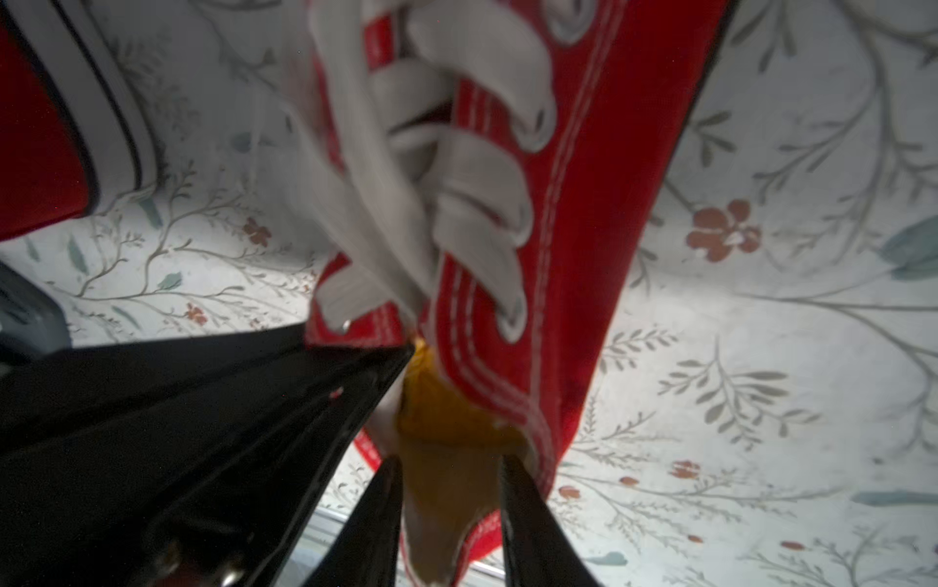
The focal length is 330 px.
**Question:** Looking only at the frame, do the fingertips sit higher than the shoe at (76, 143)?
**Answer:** No.

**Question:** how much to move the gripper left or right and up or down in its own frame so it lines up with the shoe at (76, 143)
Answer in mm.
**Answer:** Left by 140 mm / up by 78 mm.

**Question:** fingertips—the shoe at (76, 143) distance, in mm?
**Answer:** 173 mm.

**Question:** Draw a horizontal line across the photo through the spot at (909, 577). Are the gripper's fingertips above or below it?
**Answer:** Above.

